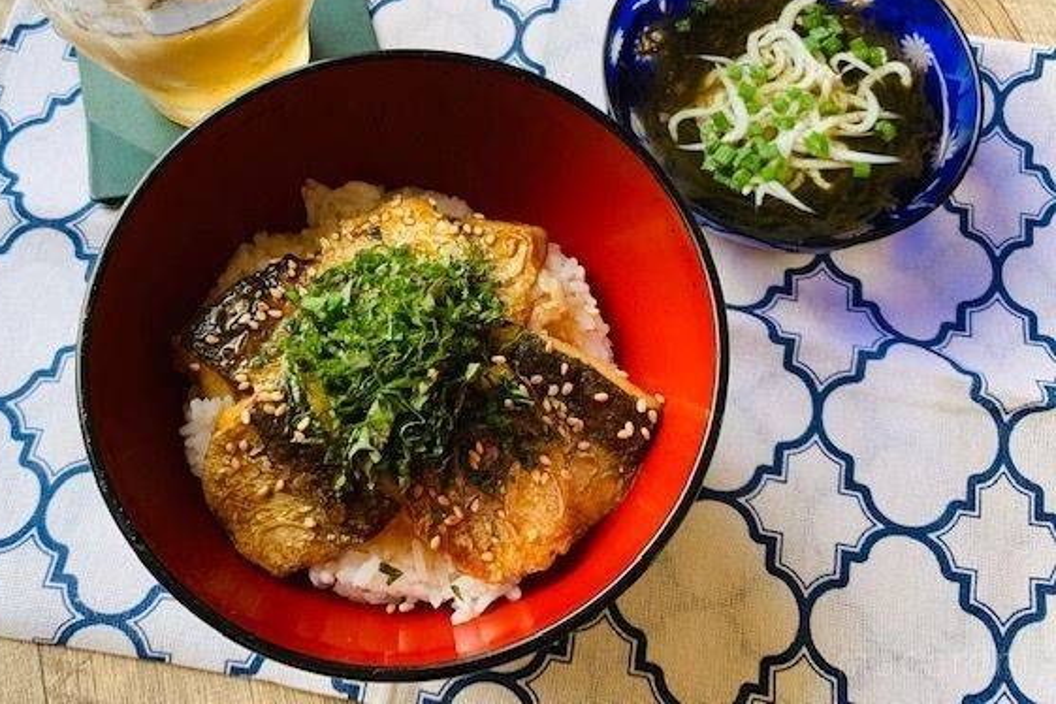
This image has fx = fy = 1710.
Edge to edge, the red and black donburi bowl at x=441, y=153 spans 15 centimeters.
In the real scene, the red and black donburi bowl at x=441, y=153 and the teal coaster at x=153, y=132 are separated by 8 centimeters, point to point.
